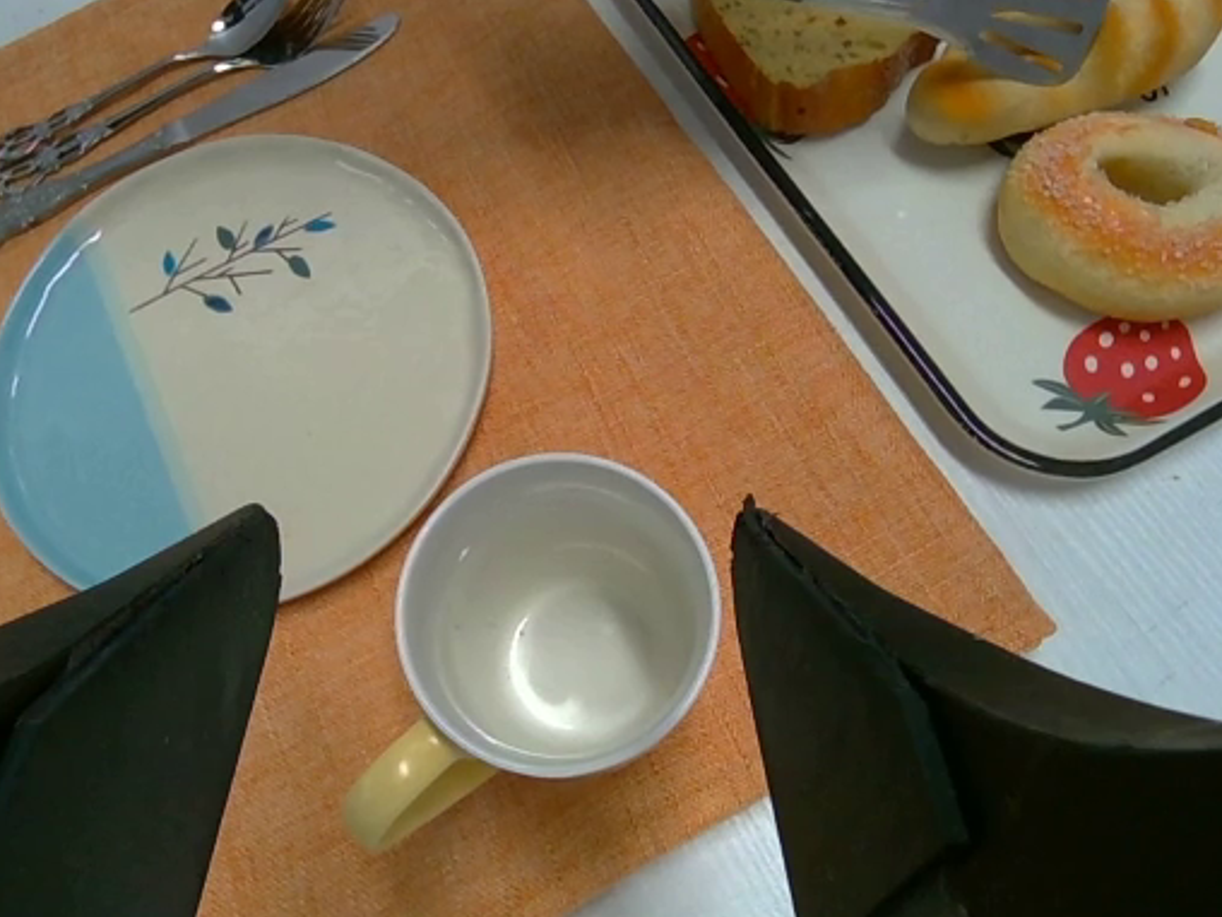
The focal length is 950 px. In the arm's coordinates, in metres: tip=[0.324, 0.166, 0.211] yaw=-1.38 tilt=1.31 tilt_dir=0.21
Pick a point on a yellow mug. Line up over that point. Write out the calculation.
Yellow mug: pixel (556, 610)
Spot straight below the gripper: (568, 693)
Offset right in the picture ~ -0.003 m
Offset up in the picture ~ 0.027 m
Picture right, in the arm's axes = (cos(yaw), sin(yaw)) = (cos(-1.38), sin(-1.38)) = (0.190, -0.982)
Picture up, in the arm's axes = (-sin(yaw), cos(yaw)) = (0.982, 0.190)
Move = offset right * picture right + offset up * picture up = -0.003 * (0.190, -0.982) + 0.027 * (0.982, 0.190) = (0.026, 0.008) m
New position = tip + move = (0.324, 0.166) + (0.026, 0.008) = (0.350, 0.174) m
Distance to move = sqrt(0.026**2 + 0.008**2) = 0.027 m
Lined up before the move (within 0.02 m)? 0.027 >= 0.02, so no
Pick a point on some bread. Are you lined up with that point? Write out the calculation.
Bread: pixel (1165, 20)
Spot straight below the gripper: (568, 693)
Offset right in the picture ~ 0.233 m
Offset up in the picture ~ 0.242 m
Picture right, in the arm's axes = (cos(yaw), sin(yaw)) = (cos(-1.38), sin(-1.38)) = (0.190, -0.982)
Picture up, in the arm's axes = (-sin(yaw), cos(yaw)) = (0.982, 0.190)
Move = offset right * picture right + offset up * picture up = 0.233 * (0.190, -0.982) + 0.242 * (0.982, 0.190) = (0.282, -0.183) m
New position = tip + move = (0.324, 0.166) + (0.282, -0.183) = (0.606, -0.017) m
Distance to move = sqrt(0.282**2 + (-0.183)**2) = 0.336 m
Lined up (within 0.02 m)? 0.336 >= 0.02, so no
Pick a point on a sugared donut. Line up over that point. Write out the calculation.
Sugared donut: pixel (1151, 217)
Spot straight below the gripper: (568, 693)
Offset right in the picture ~ 0.207 m
Offset up in the picture ~ 0.155 m
Picture right, in the arm's axes = (cos(yaw), sin(yaw)) = (cos(-1.38), sin(-1.38)) = (0.190, -0.982)
Picture up, in the arm's axes = (-sin(yaw), cos(yaw)) = (0.982, 0.190)
Move = offset right * picture right + offset up * picture up = 0.207 * (0.190, -0.982) + 0.155 * (0.982, 0.190) = (0.192, -0.174) m
New position = tip + move = (0.324, 0.166) + (0.192, -0.174) = (0.516, -0.008) m
Distance to move = sqrt(0.192**2 + (-0.174)**2) = 0.259 m
Lined up before the move (within 0.02 m)? 0.259 >= 0.02, so no
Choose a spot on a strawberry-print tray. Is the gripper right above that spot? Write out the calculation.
Strawberry-print tray: pixel (1064, 388)
Spot straight below the gripper: (568, 693)
Offset right in the picture ~ 0.181 m
Offset up in the picture ~ 0.107 m
Picture right, in the arm's axes = (cos(yaw), sin(yaw)) = (cos(-1.38), sin(-1.38)) = (0.190, -0.982)
Picture up, in the arm's axes = (-sin(yaw), cos(yaw)) = (0.982, 0.190)
Move = offset right * picture right + offset up * picture up = 0.181 * (0.190, -0.982) + 0.107 * (0.982, 0.190) = (0.139, -0.157) m
New position = tip + move = (0.324, 0.166) + (0.139, -0.157) = (0.463, 0.009) m
Distance to move = sqrt(0.139**2 + (-0.157)**2) = 0.210 m
Lined up (within 0.02 m)? 0.210 >= 0.02, so no
